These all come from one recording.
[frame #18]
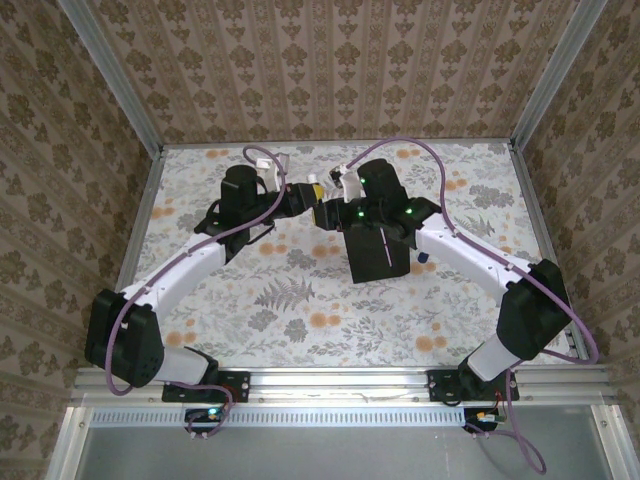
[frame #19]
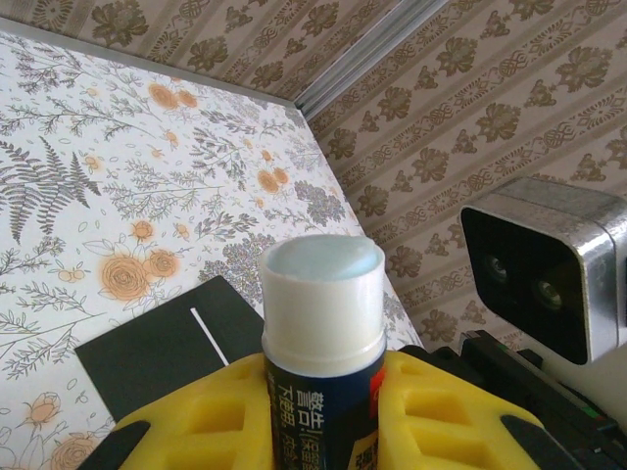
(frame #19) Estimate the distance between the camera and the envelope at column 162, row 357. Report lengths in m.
It's roughly 0.331 meters from the lens.
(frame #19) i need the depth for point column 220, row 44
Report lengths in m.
The depth is 0.579 meters.
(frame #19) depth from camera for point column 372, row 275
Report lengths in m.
Point column 372, row 275 sits about 0.068 meters away.
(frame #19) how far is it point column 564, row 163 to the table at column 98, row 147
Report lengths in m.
Just about 0.660 meters.
